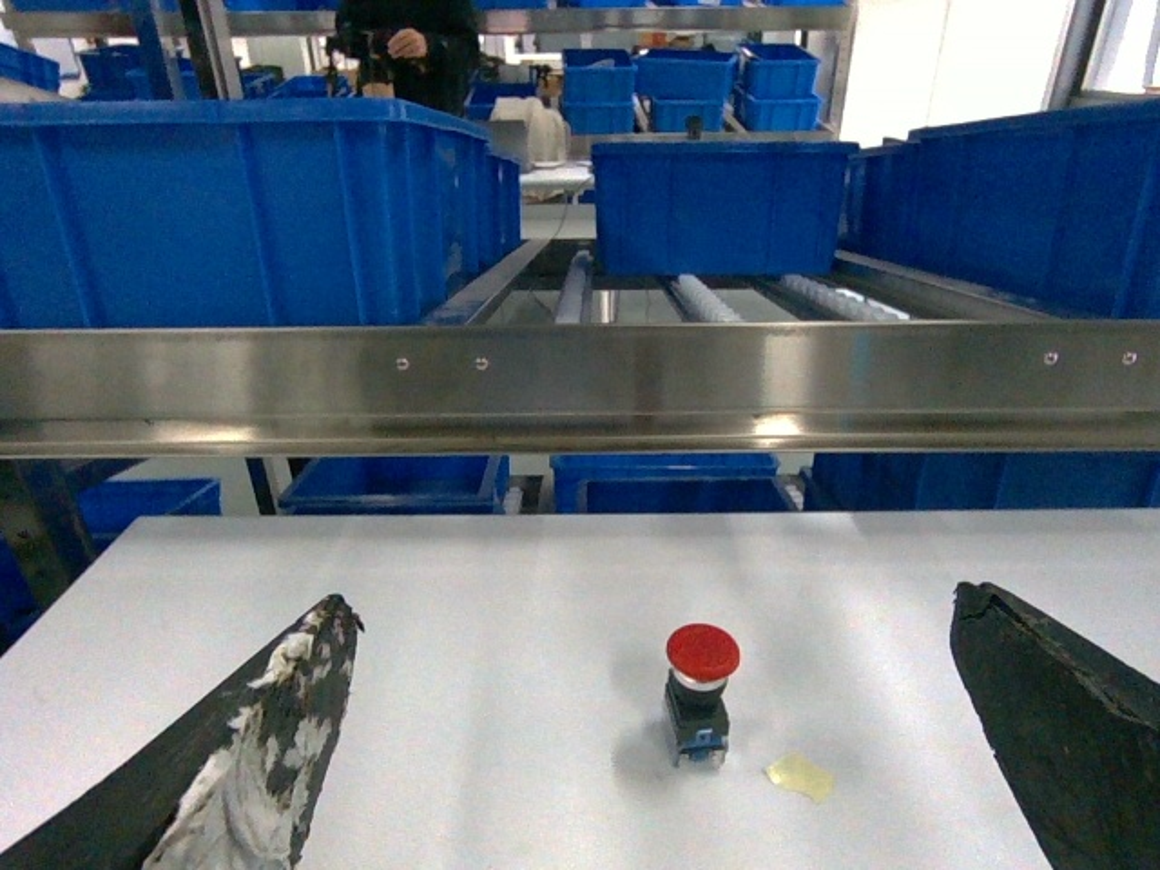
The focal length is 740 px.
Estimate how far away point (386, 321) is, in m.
0.53
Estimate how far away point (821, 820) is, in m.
0.37
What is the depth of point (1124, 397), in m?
0.55
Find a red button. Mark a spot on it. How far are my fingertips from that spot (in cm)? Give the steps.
Where the fingertips would meet: at (659, 615), depth ≈ 10.0 cm
Red button: at (702, 651), depth ≈ 38.1 cm
Ahead = object depth − fingertip depth = 38.1 − 10.0 = 28.1 cm
Right of the fingertips ≈ 4.6 cm
Down from the fingertips ≈ 8.3 cm
Straight-line distance = √(ahead² + right² + down²) = √(28.1² + 4.6² + 8.3²) = 29.7 cm
